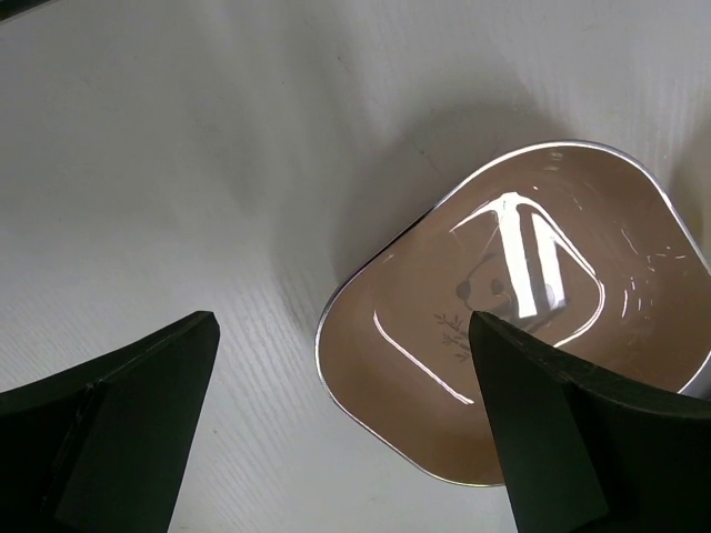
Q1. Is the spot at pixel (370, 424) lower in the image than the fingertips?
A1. yes

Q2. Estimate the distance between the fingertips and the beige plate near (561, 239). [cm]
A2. 10.5

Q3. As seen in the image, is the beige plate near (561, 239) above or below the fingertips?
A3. above

